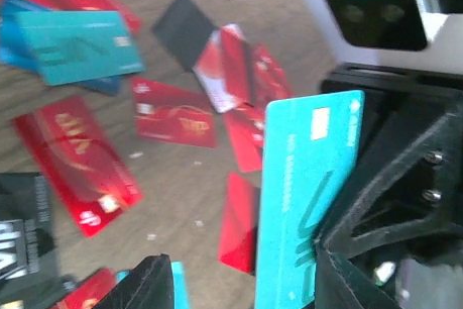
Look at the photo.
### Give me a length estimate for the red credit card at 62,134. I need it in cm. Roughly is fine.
8 cm.

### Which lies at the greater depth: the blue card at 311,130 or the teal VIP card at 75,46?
The teal VIP card.

